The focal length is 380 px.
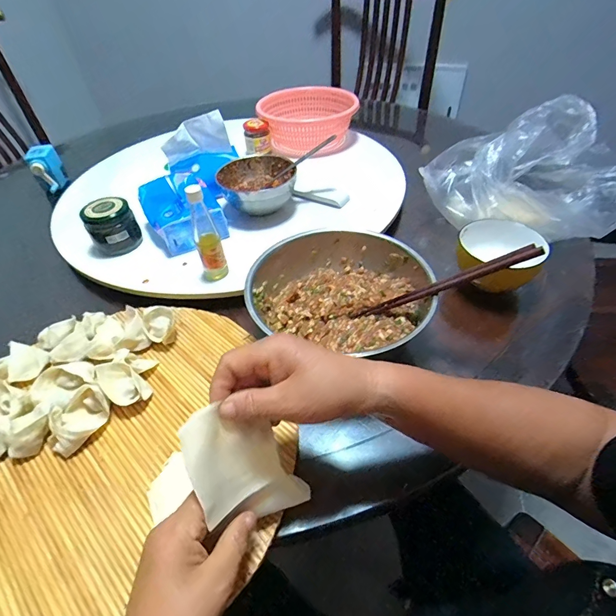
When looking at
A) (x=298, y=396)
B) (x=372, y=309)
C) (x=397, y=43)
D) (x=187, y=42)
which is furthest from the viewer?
(x=187, y=42)

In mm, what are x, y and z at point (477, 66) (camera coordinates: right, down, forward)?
(544, -774, 1206)

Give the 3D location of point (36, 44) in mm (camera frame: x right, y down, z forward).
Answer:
(-1270, -1235, 1760)

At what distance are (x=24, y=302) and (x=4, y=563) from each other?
40.4 cm

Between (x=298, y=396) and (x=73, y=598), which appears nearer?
(x=298, y=396)

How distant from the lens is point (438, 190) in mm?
626

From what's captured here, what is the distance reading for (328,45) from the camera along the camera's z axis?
1.478 metres

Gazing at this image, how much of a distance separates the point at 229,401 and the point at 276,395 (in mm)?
39

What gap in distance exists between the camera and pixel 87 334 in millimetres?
477

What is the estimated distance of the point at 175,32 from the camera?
1.722m

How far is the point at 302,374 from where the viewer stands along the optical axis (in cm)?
27.0

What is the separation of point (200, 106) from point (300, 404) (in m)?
2.115

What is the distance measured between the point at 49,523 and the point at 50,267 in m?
0.454

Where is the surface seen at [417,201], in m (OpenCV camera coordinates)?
(0.200, -0.196, 0.688)

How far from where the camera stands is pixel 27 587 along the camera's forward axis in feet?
1.023

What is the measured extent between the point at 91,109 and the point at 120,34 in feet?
1.312

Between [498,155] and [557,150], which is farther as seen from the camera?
[498,155]

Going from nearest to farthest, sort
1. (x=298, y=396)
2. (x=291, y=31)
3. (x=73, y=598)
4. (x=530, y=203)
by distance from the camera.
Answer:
(x=298, y=396), (x=73, y=598), (x=530, y=203), (x=291, y=31)

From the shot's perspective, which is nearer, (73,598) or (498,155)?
(73,598)

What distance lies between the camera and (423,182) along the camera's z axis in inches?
26.59

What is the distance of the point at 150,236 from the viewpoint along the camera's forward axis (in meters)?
0.634

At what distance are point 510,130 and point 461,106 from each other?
104.9 centimetres

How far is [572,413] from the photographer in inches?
12.18
